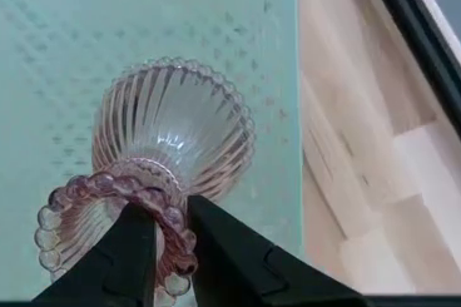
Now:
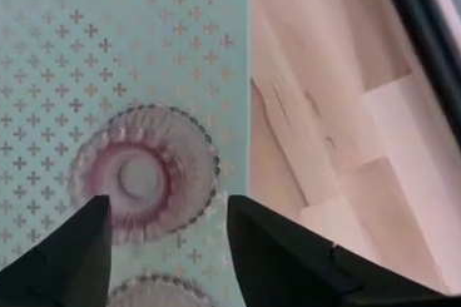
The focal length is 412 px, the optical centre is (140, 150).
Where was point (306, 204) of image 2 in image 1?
[344, 238]
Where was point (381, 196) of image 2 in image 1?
[416, 231]
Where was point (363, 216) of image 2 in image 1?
[400, 249]
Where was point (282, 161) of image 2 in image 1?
[321, 197]
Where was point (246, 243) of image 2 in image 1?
on the gripper
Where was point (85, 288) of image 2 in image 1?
on the gripper
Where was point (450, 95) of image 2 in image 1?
out of view
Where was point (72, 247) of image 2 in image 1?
on the gripper
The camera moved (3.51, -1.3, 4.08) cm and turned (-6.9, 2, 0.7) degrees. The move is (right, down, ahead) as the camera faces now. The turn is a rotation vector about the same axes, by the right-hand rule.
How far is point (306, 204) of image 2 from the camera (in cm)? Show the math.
Same point in image 1: (344, 238)
Lens distortion: small
With the camera's turn undone = (344, 238) rotated by (6.9, -2, -0.7) degrees = (324, 184)
Parallax in y = 184 - 204 = -20 px
Pixels from centre = 184 - 150 = 34 px
Depth = (focal length × move down - pixels from centre × move ahead) / parallax = (412 × (-1.3) - 34 × 4.08) / (-20) = (-535.6 - 138.72) / (-20) = -674.32 / (-20) = 33.7 cm
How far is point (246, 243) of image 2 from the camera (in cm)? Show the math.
Same point in image 1: it moves with the camera, so can't triangulate
Depth by eye ≈ 9.4 cm
